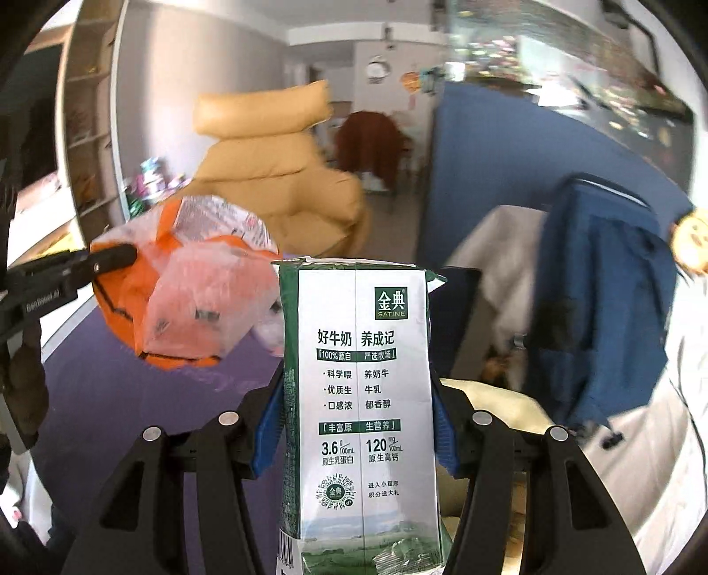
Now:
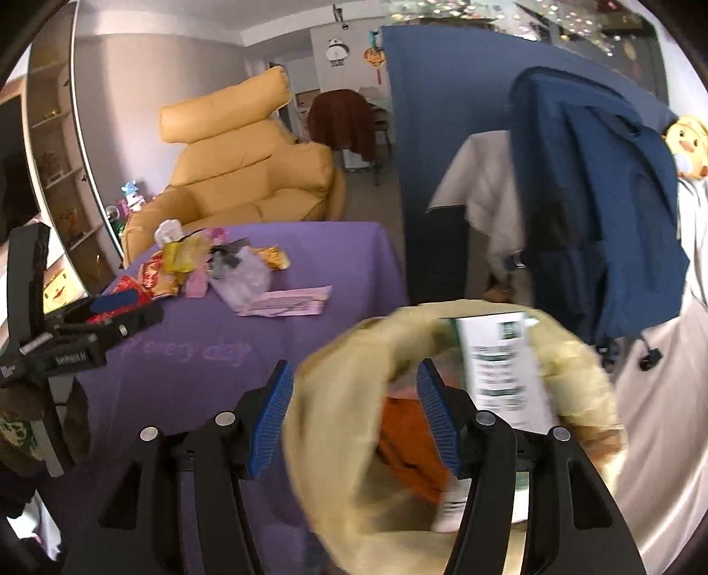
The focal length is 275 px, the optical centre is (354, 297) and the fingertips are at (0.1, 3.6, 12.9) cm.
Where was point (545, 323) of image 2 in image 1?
[530, 408]
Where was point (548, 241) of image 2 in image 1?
[547, 341]
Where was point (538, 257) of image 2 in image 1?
[536, 349]
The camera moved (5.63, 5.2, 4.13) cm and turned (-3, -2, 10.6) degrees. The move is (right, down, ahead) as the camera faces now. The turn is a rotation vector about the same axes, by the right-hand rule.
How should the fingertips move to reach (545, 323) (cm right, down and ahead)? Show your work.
Match in image 1: (530, 408)
Lens distortion: too large to triangulate
Estimated depth: about 19.3 cm
Right of the camera: about 16.5 cm
Down from the camera: about 2.3 cm
Offset = (right, down, depth) - fingertips = (16.5, 2.3, 19.3) - (0.1, 3.6, 12.9) = (16.4, -1.3, 6.4) cm
Between the fingers? no
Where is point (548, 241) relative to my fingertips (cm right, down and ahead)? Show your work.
Match in image 1: (547, 341)
Lens distortion: too large to triangulate
Estimated depth: about 24.3 cm
Right of the camera: about 21.5 cm
Down from the camera: about -6.2 cm
Offset = (right, down, depth) - fingertips = (21.5, -6.2, 24.3) - (0.1, 3.6, 12.9) = (21.4, -9.8, 11.4) cm
Between the fingers? no
